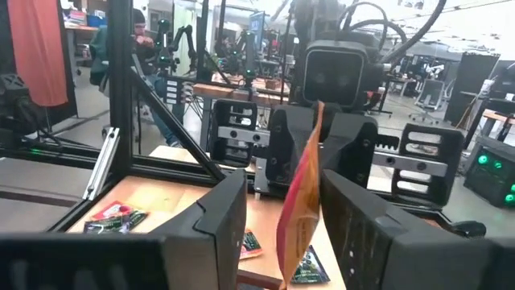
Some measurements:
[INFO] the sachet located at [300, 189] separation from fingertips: 1.3 centimetres
